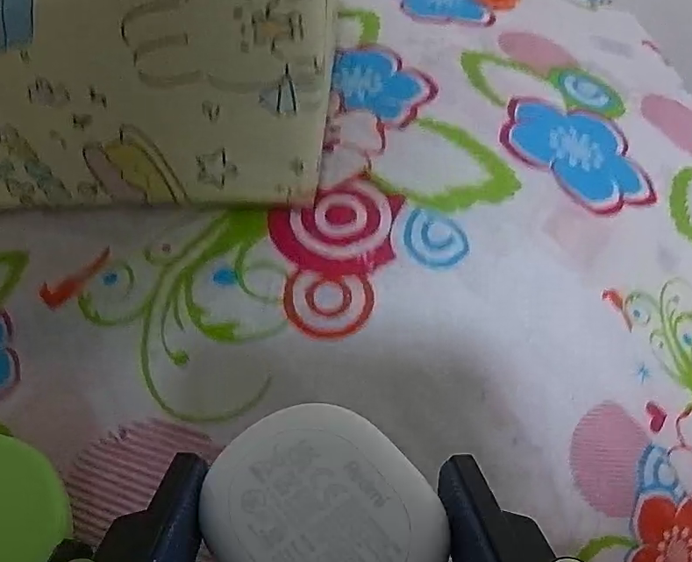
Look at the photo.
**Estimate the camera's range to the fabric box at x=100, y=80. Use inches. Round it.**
Roughly 6 in.

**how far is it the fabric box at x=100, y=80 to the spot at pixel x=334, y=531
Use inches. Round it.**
Roughly 6 in.

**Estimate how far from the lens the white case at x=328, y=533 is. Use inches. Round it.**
Roughly 4 in.

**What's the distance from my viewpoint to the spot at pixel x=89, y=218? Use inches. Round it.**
Roughly 8 in.

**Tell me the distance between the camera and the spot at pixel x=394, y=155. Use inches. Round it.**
Roughly 9 in.

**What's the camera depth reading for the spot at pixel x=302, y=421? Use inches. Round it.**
Roughly 4 in.

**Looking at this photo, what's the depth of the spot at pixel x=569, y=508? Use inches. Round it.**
Roughly 5 in.

